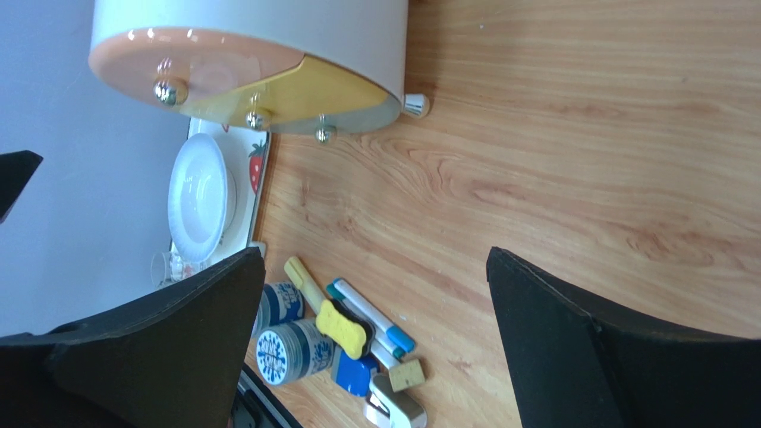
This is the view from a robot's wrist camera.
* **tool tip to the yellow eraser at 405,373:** 10.1 in
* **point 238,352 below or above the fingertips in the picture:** below
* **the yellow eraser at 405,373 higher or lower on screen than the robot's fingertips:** lower
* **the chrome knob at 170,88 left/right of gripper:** left
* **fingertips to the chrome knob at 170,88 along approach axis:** 6.2 in
